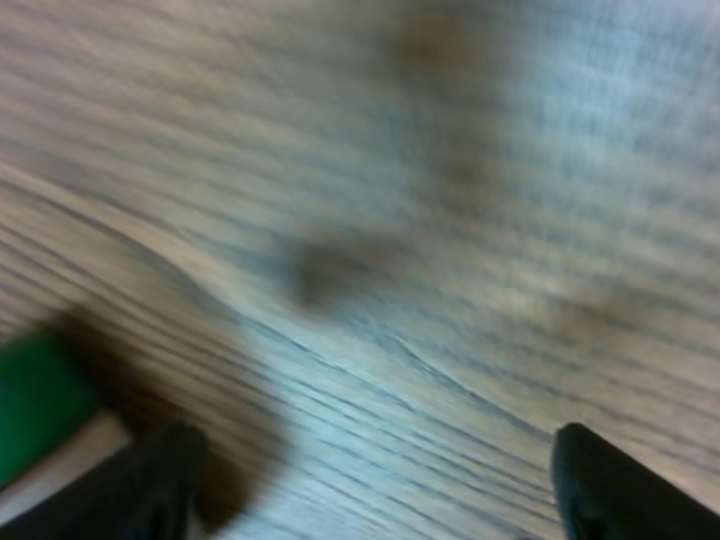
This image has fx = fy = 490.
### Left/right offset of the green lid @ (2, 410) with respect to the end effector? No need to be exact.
Roughly 9 cm to the left for the green lid @ (2, 410).

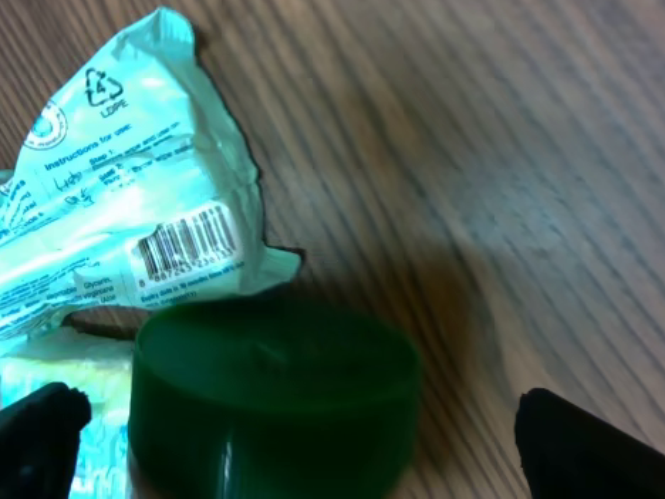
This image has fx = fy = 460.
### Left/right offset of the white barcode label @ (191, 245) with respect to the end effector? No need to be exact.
Roughly 3 cm to the left for the white barcode label @ (191, 245).

